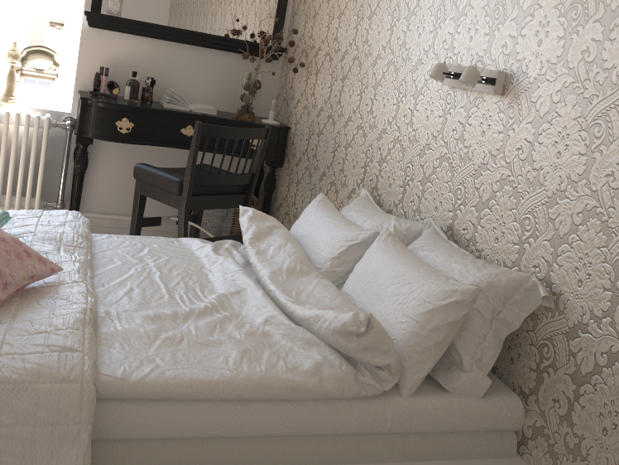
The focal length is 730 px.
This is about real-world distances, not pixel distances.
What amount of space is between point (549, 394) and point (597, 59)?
85 centimetres

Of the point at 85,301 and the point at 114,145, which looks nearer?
the point at 85,301

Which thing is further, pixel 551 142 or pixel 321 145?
pixel 321 145

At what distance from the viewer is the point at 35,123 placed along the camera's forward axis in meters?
3.75

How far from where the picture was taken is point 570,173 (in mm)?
1847

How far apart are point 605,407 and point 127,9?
3.17 meters

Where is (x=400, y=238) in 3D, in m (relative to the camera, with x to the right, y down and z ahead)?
(0.30, 0.02, 2.45)

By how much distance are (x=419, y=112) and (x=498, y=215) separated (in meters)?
0.65

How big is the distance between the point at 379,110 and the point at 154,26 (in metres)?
1.59

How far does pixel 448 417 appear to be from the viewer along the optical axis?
6.14 ft

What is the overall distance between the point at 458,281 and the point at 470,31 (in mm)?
869

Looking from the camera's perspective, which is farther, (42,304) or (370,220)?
(370,220)

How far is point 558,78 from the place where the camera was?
191 cm

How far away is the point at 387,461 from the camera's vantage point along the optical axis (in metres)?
1.82

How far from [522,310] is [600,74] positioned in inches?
25.1

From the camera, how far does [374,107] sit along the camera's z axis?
2.99 metres

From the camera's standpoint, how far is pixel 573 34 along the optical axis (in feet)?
6.13

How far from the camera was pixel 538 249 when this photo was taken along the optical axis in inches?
76.7

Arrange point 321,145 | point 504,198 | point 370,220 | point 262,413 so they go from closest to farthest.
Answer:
point 262,413 → point 504,198 → point 370,220 → point 321,145

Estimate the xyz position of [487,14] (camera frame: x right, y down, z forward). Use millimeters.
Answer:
(564, -688, 2251)

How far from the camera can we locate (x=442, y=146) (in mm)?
2456

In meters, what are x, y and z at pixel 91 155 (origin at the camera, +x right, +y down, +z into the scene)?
(-1.20, -0.43, 4.04)

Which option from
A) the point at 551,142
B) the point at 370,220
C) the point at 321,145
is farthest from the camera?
the point at 321,145
